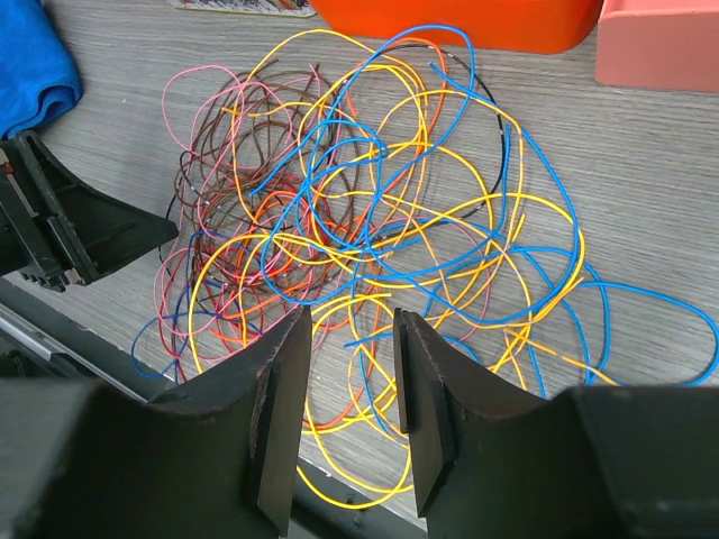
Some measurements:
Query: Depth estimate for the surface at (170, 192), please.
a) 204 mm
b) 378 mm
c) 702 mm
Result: b
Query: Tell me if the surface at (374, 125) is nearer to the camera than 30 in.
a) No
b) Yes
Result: b
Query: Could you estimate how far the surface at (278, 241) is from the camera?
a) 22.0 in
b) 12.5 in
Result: b
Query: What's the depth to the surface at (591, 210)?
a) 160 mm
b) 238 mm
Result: b
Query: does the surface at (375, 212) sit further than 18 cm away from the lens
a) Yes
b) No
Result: a
